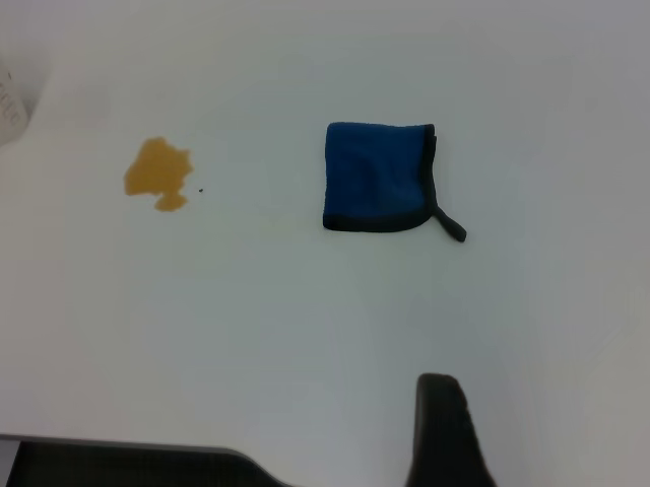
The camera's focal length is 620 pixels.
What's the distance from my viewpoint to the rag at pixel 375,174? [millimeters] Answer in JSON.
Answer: {"answer_mm": 582}
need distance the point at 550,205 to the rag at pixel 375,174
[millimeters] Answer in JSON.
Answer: {"answer_mm": 160}
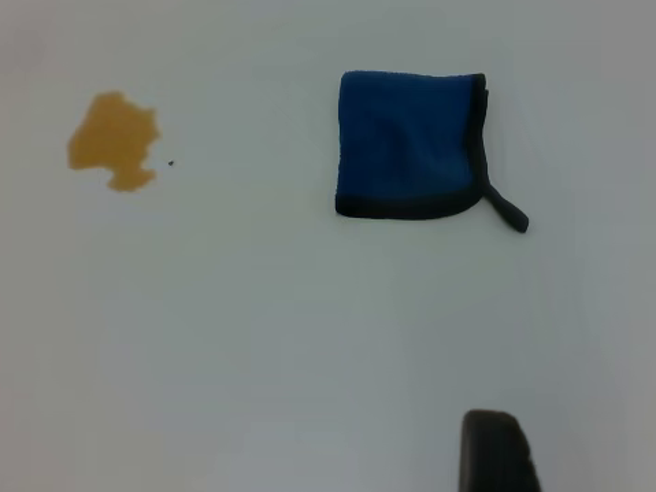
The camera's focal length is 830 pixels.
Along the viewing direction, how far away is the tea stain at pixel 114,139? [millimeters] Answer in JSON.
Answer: {"answer_mm": 606}
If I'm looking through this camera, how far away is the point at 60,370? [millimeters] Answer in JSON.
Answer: {"answer_mm": 511}
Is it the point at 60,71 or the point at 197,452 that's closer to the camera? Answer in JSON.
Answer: {"answer": "point at 197,452"}
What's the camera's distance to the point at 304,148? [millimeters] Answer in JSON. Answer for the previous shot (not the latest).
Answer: {"answer_mm": 614}
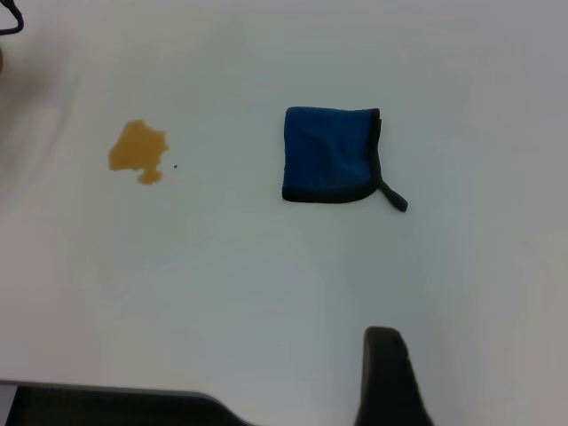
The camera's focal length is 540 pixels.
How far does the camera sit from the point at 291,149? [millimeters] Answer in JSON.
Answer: {"answer_mm": 591}
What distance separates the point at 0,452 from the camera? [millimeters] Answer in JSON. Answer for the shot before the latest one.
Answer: {"answer_mm": 485}
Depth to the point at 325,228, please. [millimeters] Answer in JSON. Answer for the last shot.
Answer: {"answer_mm": 539}
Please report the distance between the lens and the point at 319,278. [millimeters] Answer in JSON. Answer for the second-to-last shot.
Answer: {"answer_mm": 535}
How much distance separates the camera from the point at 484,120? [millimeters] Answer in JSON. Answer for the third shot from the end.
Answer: {"answer_mm": 619}
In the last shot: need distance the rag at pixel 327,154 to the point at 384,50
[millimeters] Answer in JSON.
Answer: {"answer_mm": 184}
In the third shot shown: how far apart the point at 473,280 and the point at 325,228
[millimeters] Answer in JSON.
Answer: {"answer_mm": 146}
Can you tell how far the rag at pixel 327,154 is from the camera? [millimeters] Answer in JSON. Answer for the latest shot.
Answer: {"answer_mm": 580}
